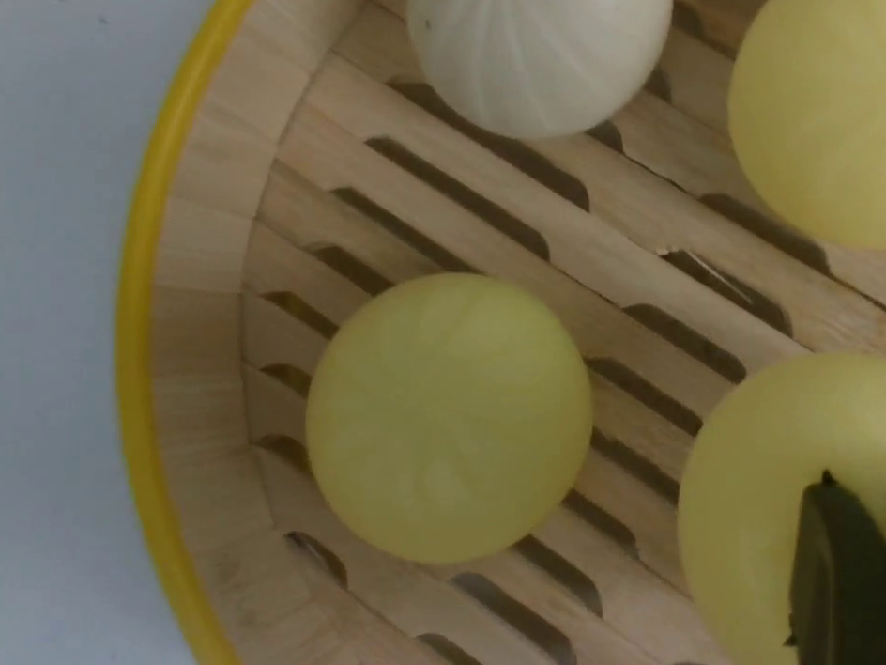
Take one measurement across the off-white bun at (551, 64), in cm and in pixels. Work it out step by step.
Real size: about 4.6 cm
Edges: (419, 64), (655, 64)
Size in the image = 655 - 419 = 236 px
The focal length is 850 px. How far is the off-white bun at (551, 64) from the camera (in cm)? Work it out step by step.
Distance = focal length * real size / size in the image = 850 * 4.6 / 236 = 16.6 cm
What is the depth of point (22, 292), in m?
0.26
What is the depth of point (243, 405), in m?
0.19
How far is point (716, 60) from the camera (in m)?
0.18
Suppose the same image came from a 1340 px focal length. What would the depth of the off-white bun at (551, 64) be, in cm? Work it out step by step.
Distance = focal length * real size / size in the image = 1340 * 4.6 / 236 = 26.1 cm
